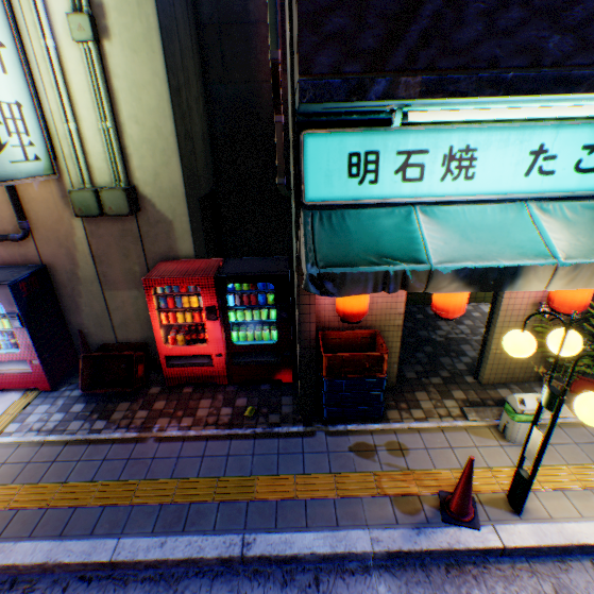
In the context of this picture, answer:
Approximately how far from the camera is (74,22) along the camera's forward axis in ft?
14.7

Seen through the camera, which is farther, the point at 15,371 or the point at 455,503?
the point at 15,371

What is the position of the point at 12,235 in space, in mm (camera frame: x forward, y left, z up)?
(5601, 4743, 1025)

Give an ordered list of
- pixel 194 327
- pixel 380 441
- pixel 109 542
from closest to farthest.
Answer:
pixel 109 542 → pixel 380 441 → pixel 194 327

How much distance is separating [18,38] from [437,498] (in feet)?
26.6

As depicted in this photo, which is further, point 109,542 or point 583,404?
point 109,542

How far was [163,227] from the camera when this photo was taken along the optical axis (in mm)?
5814

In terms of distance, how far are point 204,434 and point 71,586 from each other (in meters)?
2.06

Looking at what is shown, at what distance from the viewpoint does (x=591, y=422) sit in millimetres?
2791

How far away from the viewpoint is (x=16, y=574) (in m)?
3.59

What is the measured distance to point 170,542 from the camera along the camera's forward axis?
3686 millimetres

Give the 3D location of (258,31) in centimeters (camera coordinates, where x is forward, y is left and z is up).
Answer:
(678, 77, 530)

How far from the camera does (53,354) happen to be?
6067mm

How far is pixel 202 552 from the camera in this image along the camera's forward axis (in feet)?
11.8

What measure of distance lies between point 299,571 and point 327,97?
4517 millimetres

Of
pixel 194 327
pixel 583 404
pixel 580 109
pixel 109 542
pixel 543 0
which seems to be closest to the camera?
pixel 543 0

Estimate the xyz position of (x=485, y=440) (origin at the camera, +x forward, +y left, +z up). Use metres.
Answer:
(4.84, -2.66, -2.03)

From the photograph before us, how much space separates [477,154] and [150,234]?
5.00 meters

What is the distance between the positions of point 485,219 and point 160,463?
5127 mm

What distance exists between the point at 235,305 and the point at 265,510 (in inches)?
116

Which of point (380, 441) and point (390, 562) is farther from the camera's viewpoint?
point (380, 441)

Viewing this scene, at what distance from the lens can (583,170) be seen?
3.78 metres

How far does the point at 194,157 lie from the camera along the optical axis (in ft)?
20.4
